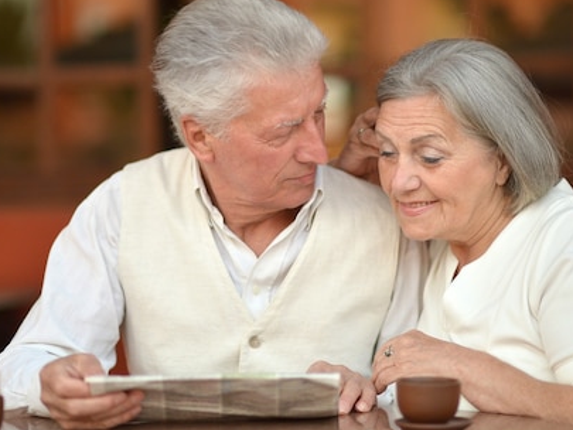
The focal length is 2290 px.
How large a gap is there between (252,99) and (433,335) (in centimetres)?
56

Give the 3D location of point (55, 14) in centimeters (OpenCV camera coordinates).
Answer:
(-84, -73, 831)

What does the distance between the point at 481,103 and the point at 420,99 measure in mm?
132

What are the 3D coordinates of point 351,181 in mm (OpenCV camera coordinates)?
(133, -68, 4672)

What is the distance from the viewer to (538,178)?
162 inches

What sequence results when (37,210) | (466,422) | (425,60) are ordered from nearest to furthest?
(466,422) < (425,60) < (37,210)

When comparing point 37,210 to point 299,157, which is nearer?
point 299,157

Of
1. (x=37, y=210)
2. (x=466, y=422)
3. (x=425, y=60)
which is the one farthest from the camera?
(x=37, y=210)

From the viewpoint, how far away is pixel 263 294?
4465 millimetres

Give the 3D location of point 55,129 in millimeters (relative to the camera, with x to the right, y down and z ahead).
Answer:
(-840, -312, 8342)

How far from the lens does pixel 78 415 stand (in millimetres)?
3708

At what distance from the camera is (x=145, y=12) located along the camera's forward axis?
821 cm

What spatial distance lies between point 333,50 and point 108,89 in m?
0.84

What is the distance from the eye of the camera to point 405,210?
422 cm

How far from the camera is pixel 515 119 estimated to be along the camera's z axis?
410 cm

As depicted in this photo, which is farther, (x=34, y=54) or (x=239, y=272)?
(x=34, y=54)

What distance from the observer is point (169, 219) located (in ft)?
14.8

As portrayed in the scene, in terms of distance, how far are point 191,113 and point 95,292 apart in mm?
394

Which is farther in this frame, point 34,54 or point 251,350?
point 34,54

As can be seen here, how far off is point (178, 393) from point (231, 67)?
0.88m

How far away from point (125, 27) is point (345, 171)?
367cm

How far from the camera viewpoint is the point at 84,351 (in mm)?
4382

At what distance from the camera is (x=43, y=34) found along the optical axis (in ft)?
27.3
